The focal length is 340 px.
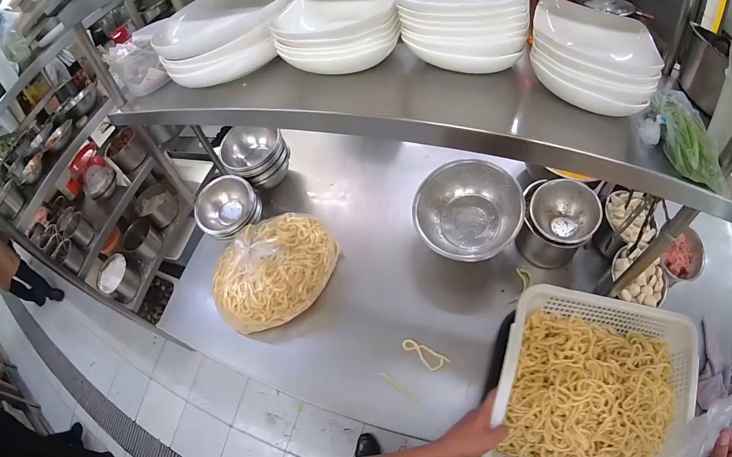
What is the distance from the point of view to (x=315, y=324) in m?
0.724

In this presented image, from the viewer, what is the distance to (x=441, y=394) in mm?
589

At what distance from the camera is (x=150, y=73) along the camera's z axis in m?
0.463

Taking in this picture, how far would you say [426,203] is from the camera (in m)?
0.743

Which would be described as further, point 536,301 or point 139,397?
point 139,397

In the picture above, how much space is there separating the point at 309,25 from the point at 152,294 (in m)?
1.770

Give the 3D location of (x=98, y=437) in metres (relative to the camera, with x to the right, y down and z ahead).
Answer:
(-1.635, 1.265, 1.286)

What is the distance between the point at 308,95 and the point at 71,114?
1.070 metres

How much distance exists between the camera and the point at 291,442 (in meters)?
1.293

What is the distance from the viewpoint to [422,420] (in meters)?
0.573

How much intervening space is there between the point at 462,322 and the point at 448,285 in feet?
0.307

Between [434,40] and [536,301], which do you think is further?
[536,301]

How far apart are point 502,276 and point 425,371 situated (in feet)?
0.891

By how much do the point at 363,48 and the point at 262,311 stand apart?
1.690 feet

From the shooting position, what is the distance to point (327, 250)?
0.732 metres

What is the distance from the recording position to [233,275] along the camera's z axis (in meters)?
0.656

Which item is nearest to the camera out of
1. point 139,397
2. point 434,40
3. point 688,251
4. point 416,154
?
point 434,40

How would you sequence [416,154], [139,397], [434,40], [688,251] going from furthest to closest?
[139,397]
[416,154]
[688,251]
[434,40]

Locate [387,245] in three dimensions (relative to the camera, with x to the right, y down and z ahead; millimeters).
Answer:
(50, 39, 787)

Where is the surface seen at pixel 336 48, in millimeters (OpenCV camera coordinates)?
(-35, -210, 360)

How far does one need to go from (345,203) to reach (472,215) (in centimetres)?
32.9

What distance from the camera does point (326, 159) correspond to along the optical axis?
100.7 centimetres

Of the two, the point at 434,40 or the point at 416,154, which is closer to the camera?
the point at 434,40
